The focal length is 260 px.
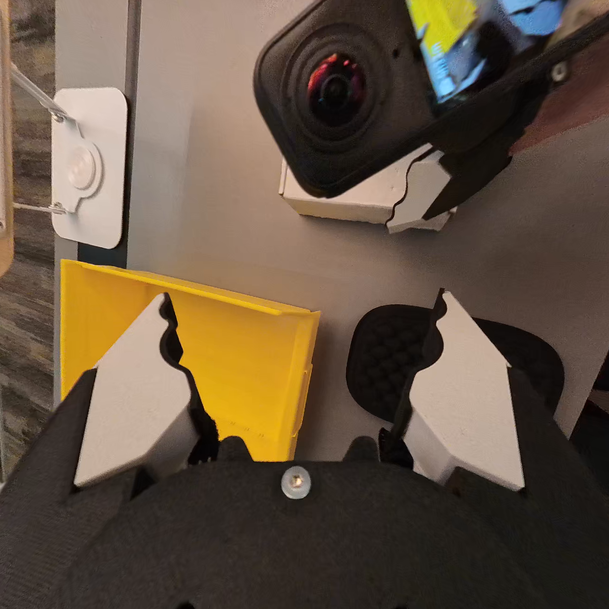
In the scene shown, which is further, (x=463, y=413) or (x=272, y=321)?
(x=272, y=321)

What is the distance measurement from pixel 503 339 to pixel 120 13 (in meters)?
0.620

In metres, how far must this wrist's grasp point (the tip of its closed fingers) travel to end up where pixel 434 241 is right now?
0.172

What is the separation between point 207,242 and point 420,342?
0.290 meters

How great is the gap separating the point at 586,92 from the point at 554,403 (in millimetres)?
233

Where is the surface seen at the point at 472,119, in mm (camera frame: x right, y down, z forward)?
(69, -76, 105)

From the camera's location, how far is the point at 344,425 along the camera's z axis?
1.011ft

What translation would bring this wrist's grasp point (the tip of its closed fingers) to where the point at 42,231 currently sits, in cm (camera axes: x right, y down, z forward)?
(-167.1, -45.3, 147.4)

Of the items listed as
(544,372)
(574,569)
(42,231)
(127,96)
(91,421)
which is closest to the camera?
(574,569)

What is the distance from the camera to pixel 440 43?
0.060m

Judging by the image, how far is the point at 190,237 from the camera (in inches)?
13.92

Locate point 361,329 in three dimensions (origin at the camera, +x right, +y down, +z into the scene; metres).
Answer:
(0.062, 0.027, 0.276)

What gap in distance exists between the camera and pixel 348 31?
62 mm

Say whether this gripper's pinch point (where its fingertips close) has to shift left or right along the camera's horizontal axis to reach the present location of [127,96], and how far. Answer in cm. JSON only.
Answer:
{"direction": "left", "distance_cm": 25.1}

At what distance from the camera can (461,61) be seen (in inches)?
2.42

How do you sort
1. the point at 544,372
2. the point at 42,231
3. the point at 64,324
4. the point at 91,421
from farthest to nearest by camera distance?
the point at 42,231 > the point at 64,324 > the point at 544,372 > the point at 91,421

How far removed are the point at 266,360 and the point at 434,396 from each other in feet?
0.921

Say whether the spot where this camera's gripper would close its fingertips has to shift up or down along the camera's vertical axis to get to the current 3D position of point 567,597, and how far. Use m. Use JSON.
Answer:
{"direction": "down", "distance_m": 0.060}

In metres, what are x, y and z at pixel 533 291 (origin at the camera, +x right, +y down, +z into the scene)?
(0.208, -0.012, 0.232)

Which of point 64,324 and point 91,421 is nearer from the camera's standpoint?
point 91,421

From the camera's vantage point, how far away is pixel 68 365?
1.034ft

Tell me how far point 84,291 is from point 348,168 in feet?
1.226

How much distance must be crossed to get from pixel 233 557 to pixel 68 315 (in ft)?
1.241

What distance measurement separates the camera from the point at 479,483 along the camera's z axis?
54 mm

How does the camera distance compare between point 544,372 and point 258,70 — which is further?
point 544,372

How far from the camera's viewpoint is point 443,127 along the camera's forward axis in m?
0.068

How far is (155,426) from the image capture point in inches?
2.52
